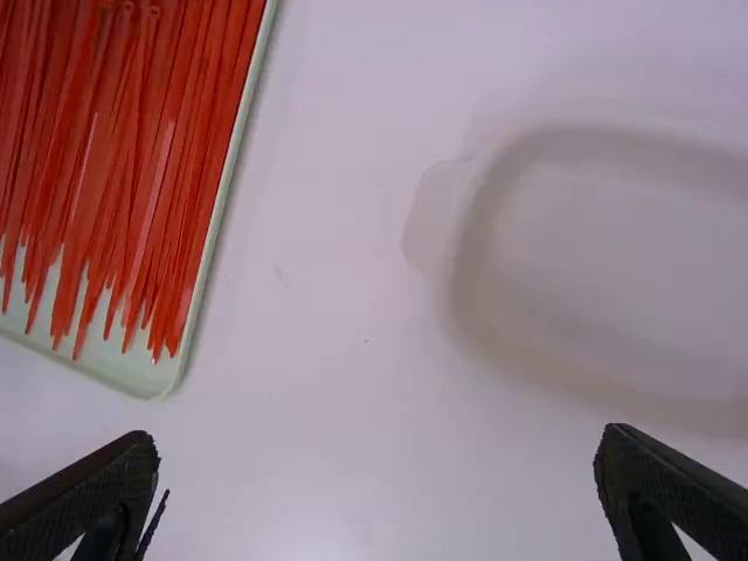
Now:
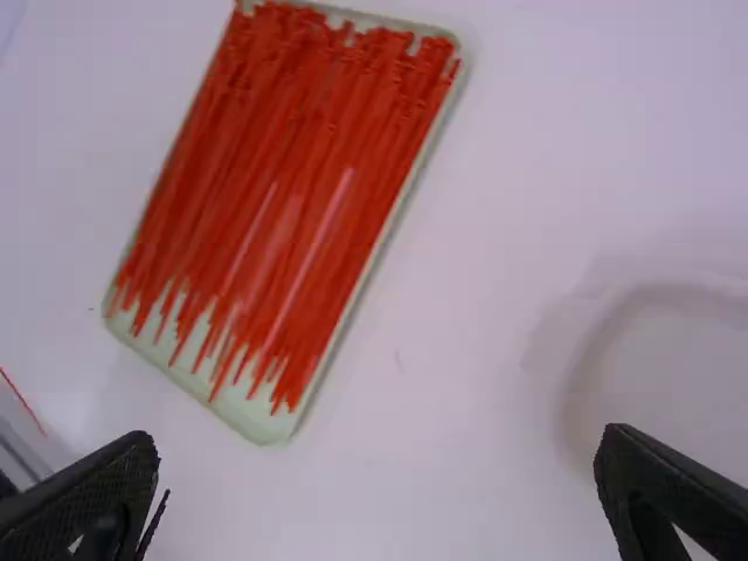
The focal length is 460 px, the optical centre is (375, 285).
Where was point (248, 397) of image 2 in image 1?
[124, 350]
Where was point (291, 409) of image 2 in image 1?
[173, 352]
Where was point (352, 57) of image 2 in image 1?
out of view
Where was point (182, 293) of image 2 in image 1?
[22, 248]
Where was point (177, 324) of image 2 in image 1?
[24, 284]
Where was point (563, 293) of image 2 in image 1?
[443, 167]
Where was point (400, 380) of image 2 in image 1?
[285, 296]
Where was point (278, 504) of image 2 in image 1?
[181, 456]
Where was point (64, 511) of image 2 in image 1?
on the gripper
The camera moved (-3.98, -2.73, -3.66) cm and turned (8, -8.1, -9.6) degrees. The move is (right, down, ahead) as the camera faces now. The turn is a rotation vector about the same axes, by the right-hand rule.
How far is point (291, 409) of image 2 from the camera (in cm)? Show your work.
Match in image 1: (173, 352)
Lens distortion: small
Corrected for the turn = (173, 352) rotated by (-8, 8.1, 9.6) degrees = (229, 385)
Parallax in x = 229 - 291 = -62 px
Pixels from centre = 229 - 375 = -146 px
Depth = (focal length * move right - pixels from centre * move ahead) / parallax = (460 * (-3.98) - (-146) * (-3.66)) / (-62) = (-1830.8 - 534.36) / (-62) = -2365.16 / (-62) = 38.1 cm
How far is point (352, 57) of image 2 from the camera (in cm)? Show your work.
Match in image 1: out of view, so can't triangulate
Depth by eye ≈ 40.2 cm
